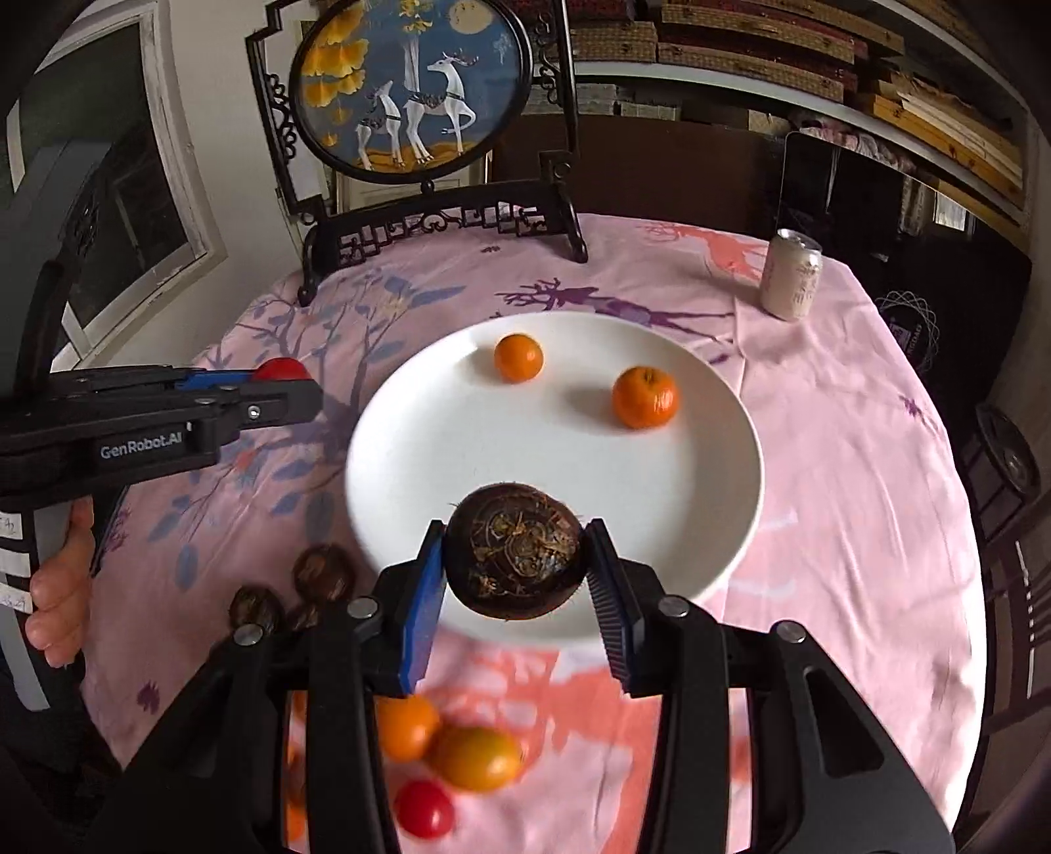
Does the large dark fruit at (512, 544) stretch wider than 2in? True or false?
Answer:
False
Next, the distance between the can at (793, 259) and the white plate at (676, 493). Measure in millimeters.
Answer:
288mm
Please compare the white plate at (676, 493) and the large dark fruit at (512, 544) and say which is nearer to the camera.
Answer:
The large dark fruit
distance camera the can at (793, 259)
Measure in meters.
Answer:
0.312m
